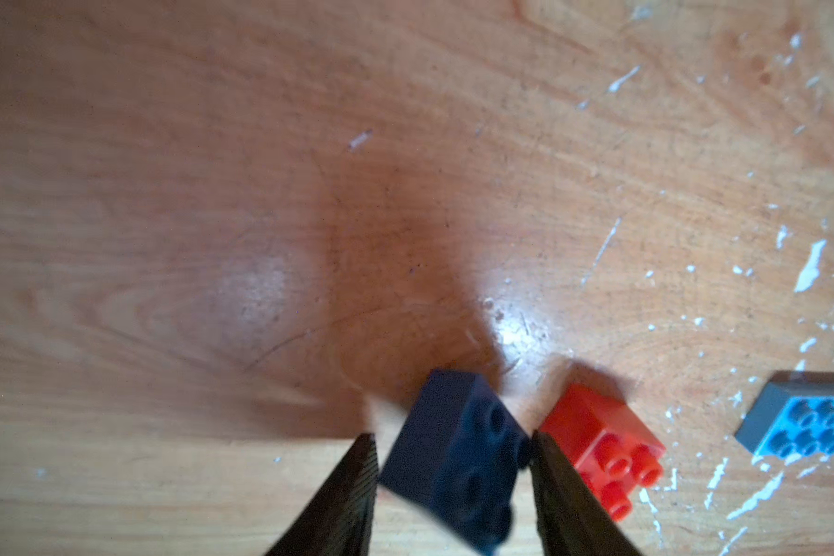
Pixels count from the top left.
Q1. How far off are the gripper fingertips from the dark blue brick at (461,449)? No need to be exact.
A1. approximately 0.02 meters

